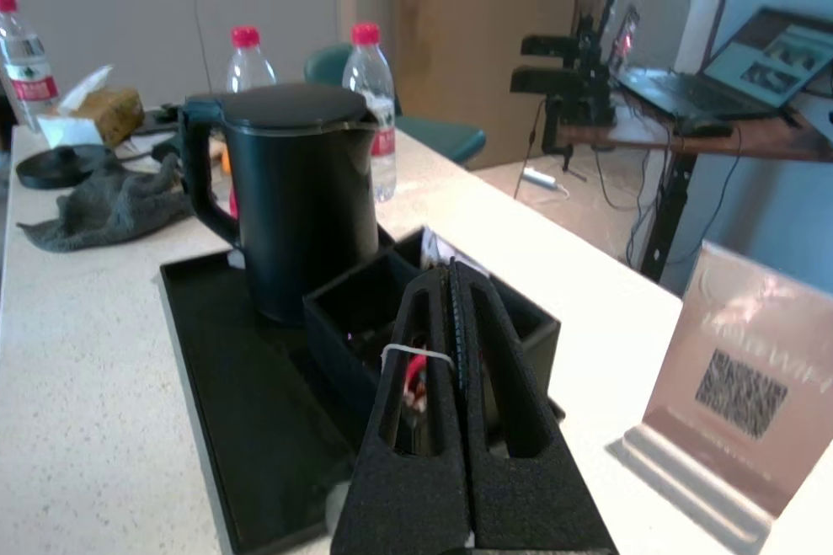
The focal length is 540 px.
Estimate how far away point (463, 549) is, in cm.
6.4
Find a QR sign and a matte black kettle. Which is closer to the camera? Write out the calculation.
QR sign: pixel (764, 380), depth: about 30.8 cm
Matte black kettle: pixel (301, 194), depth: about 44.2 cm
Depths: 30.8 < 44.2
Closer to the camera: QR sign
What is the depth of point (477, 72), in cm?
248.3
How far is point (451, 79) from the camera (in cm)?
243.9
